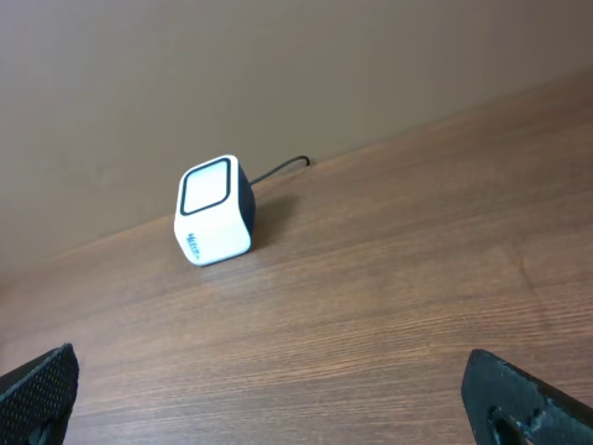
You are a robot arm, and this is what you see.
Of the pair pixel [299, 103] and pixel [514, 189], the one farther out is pixel [299, 103].
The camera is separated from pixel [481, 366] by 90 mm.
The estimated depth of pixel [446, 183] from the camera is 439 mm.
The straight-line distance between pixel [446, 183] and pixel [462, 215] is 65 mm.
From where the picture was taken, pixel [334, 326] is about 333 mm away.
